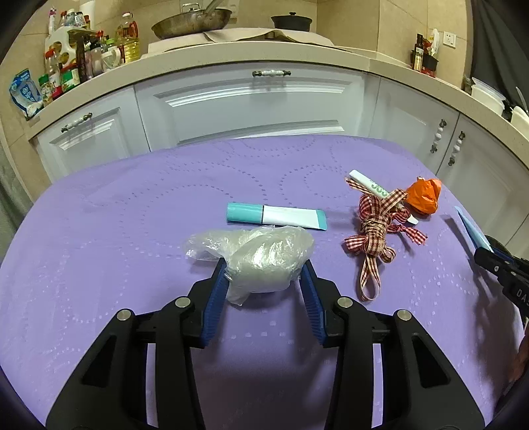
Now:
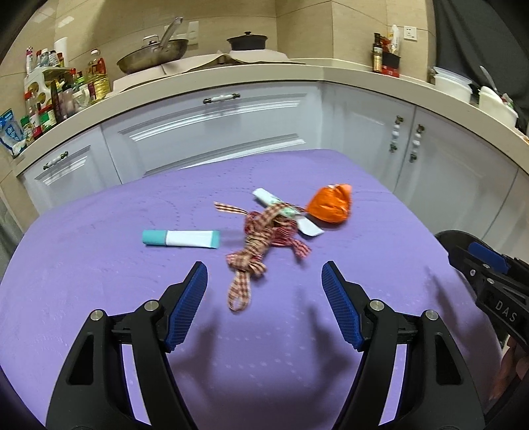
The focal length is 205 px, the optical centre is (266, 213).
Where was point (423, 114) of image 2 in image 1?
[465, 122]
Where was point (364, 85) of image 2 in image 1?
[411, 84]
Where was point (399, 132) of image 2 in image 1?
[442, 135]
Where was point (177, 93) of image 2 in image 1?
[225, 61]
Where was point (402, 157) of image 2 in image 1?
[441, 159]
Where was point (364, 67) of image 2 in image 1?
[406, 66]
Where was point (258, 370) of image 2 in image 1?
hidden
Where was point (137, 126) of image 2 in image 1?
[175, 91]
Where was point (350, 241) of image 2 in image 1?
[438, 233]
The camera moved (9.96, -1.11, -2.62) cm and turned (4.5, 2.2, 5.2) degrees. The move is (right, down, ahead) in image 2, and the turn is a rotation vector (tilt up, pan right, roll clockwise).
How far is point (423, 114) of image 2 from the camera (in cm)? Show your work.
Same point in image 1: (465, 122)
Lens distortion: too large to triangulate
Depth ≈ 38.4 cm
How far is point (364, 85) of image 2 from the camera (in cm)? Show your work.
Same point in image 1: (411, 84)
Lens distortion: too large to triangulate
Depth ≈ 50.8 cm
